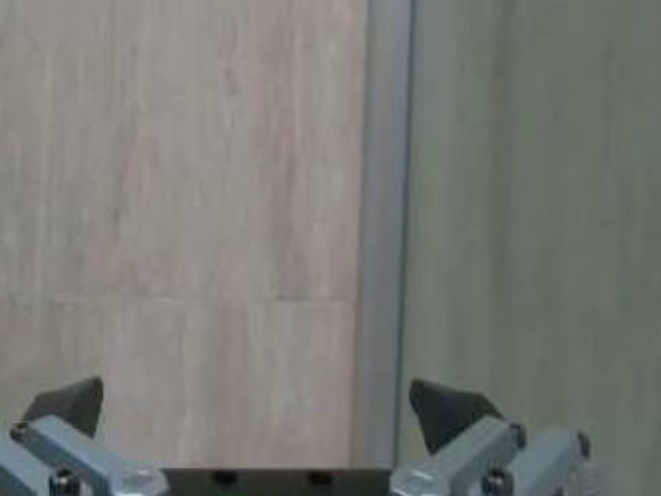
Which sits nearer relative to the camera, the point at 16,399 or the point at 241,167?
the point at 16,399

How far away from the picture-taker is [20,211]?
21.50 inches

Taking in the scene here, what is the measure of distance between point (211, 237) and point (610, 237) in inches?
13.31

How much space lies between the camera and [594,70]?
468 millimetres

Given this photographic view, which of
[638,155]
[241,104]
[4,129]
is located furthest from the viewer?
[241,104]

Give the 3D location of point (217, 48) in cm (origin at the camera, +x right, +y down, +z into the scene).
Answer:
(-11.0, -14.6, 61.3)

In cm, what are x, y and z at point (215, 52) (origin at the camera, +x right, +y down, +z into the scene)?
(-11.2, -14.3, 61.2)

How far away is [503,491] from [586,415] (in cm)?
35.2

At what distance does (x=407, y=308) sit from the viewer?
653mm

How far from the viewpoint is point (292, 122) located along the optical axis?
2.130ft

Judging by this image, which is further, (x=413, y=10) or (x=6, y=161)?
(x=413, y=10)

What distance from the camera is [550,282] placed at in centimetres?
50.0

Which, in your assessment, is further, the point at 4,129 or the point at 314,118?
the point at 314,118

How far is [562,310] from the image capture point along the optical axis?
492 mm

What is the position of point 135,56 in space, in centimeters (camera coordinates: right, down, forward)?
(-18.2, -13.5, 58.1)

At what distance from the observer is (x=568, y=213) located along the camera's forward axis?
1.601 feet

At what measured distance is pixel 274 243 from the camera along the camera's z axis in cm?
64.8

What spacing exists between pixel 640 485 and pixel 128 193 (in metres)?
0.429

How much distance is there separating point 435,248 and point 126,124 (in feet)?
0.984

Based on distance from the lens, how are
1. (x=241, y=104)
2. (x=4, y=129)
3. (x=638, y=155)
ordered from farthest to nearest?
1. (x=241, y=104)
2. (x=4, y=129)
3. (x=638, y=155)

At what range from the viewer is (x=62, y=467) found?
0.147 metres

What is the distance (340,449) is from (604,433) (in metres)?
0.289

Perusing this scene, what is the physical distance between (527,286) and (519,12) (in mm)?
160
